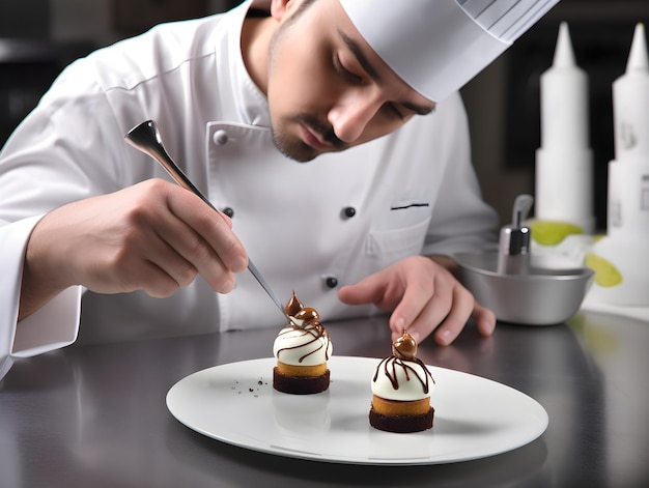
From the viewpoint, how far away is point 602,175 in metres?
2.53

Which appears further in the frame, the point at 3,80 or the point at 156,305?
the point at 3,80

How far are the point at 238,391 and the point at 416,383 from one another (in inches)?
8.8

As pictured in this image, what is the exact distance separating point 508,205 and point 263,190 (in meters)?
1.29

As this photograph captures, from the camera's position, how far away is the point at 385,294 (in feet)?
4.89

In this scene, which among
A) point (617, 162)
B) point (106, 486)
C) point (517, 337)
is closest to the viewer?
point (106, 486)

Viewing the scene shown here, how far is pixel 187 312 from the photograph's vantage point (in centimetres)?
158

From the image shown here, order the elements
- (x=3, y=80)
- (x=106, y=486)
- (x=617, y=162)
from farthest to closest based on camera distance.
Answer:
(x=3, y=80)
(x=617, y=162)
(x=106, y=486)

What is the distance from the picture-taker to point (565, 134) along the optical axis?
2.06 m

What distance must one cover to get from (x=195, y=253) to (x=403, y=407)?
32 cm

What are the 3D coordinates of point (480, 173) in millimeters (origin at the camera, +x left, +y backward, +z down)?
(-472, -2641, -213)

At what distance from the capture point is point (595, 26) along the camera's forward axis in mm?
2461

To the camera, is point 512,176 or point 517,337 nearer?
point 517,337

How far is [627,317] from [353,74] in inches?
28.1

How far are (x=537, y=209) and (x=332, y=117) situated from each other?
1003mm

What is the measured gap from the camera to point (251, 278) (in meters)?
1.55

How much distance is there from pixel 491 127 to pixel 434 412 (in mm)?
1715

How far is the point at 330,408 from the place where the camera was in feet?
3.36

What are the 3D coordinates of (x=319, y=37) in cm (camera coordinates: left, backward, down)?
(1, -129, -30)

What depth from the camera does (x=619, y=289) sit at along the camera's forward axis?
5.53 feet

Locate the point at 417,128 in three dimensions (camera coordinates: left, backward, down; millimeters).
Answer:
(-186, -1750, -231)

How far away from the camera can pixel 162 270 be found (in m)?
1.09

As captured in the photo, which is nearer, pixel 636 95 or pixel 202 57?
pixel 202 57
